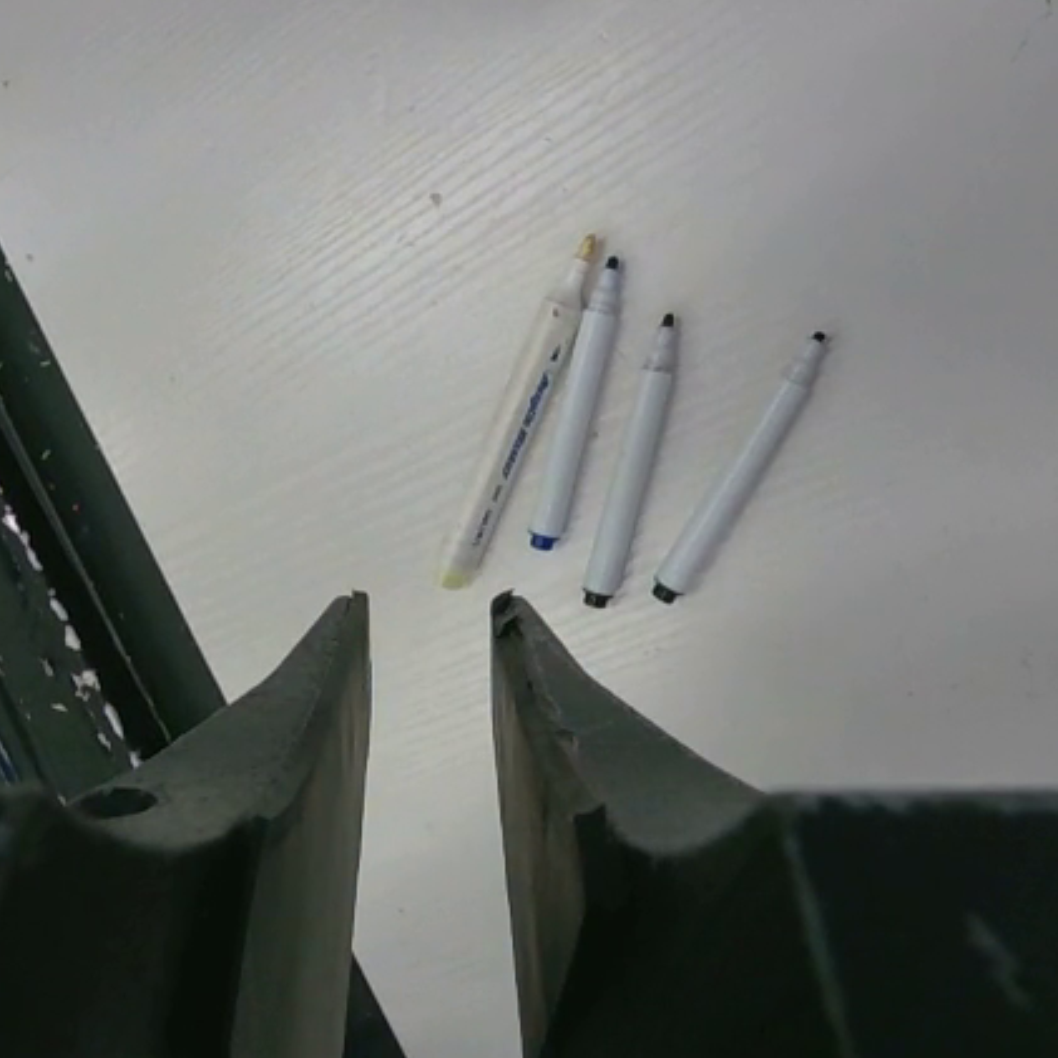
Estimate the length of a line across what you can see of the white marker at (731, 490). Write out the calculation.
Physical size: about 8.2 cm
Endpoints: (663, 598), (825, 344)
Size in pixels = sqrt((825 - 663)^2 + (598 - 344)^2) = 301 px
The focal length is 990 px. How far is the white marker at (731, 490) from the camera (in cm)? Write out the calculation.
Depth = focal length * physical size / size in pixels = 990 * 8.2 / 301 = 27.0 cm
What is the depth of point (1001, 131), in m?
0.24
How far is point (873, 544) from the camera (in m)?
0.27
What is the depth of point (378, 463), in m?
0.31
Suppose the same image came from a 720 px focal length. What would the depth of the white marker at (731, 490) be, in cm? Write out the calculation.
Depth = focal length * physical size / size in pixels = 720 * 8.2 / 301 = 19.6 cm
